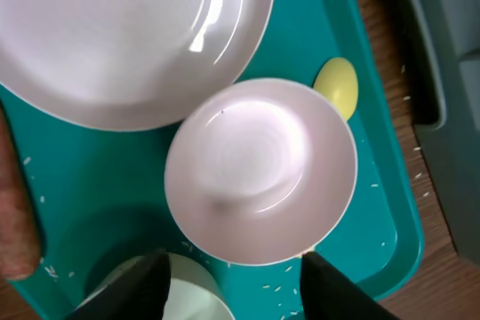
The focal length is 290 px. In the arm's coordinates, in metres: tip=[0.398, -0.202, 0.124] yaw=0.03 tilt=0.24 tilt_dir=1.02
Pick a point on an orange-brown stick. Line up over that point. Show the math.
Orange-brown stick: at (13, 234)
Going straight down, the gripper lands at: (213, 167)
Error right in the image ≈ -0.133 m
Error up in the image ≈ -0.039 m
Image right, in the arm's axes = (cos(yaw), sin(yaw)) = (cos(0.03), sin(0.03)) = (1.000, 0.030)
Image up, in the arm's axes = (-sin(yaw), cos(yaw)) = (-0.030, 1.000)
Move = error right × image right + error up × image up = -0.133 × (1.000, 0.030) + (-0.039) × (-0.030, 1.000) = (-0.132, -0.043) m
Target = tip + move = (0.398, -0.202) + (-0.132, -0.043) = (0.266, -0.245) m
Distance to move = √((-0.132)² + (-0.043)²) = 0.139 m
Already lined up (within 0.02 m)? 0.139 ≥ 0.02, so no
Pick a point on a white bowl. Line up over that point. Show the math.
White bowl: at (116, 63)
Going straight down, the gripper lands at: (213, 167)
Error right in the image ≈ -0.061 m
Error up in the image ≈ 0.070 m
Image right, in the arm's axes = (cos(yaw), sin(yaw)) = (cos(0.03), sin(0.03)) = (1.000, 0.030)
Image up, in the arm's axes = (-sin(yaw), cos(yaw)) = (-0.030, 1.000)
Move = error right × image right + error up × image up = -0.061 × (1.000, 0.030) + 0.070 × (-0.030, 1.000) = (-0.063, 0.068) m
Target = tip + move = (0.398, -0.202) + (-0.063, 0.068) = (0.335, -0.134) m
Distance to move = √((-0.063)² + 0.068²) = 0.093 m
Already lined up (within 0.02 m)? 0.093 ≥ 0.02, so no
